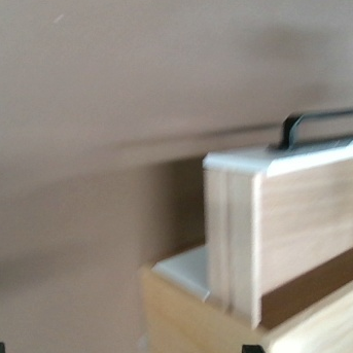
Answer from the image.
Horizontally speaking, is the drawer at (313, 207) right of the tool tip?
yes
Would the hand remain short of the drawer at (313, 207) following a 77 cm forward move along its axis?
no
